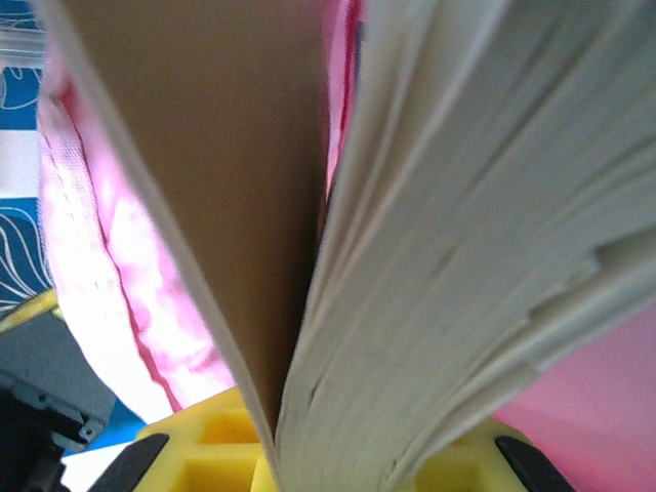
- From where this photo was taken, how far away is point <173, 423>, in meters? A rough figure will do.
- 0.07 meters
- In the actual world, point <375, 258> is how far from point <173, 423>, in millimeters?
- 46 millimeters
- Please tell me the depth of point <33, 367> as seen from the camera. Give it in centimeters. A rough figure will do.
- 16 centimeters
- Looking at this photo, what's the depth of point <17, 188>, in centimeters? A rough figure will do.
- 62 centimeters
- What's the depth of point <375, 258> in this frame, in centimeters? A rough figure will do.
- 5 centimeters
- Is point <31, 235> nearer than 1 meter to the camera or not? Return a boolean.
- True
